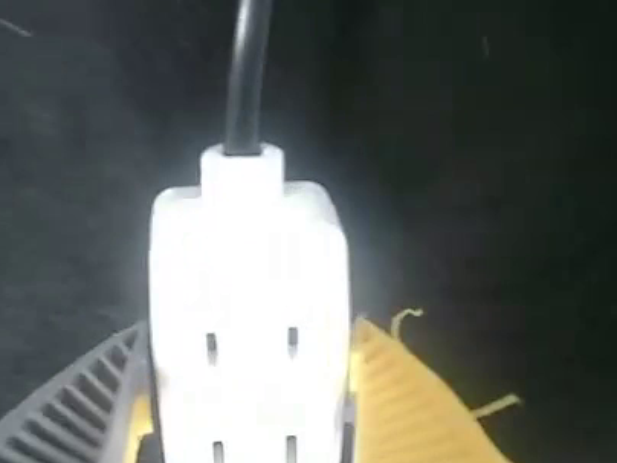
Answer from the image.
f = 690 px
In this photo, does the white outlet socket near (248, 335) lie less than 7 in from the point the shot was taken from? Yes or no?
Yes.

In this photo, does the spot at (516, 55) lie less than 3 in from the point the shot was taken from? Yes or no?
No.

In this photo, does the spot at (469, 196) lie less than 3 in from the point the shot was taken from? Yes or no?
No.

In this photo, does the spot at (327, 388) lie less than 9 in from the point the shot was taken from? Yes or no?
Yes.

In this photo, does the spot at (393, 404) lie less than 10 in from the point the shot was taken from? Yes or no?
Yes.

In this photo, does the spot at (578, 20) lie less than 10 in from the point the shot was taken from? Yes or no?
Yes.

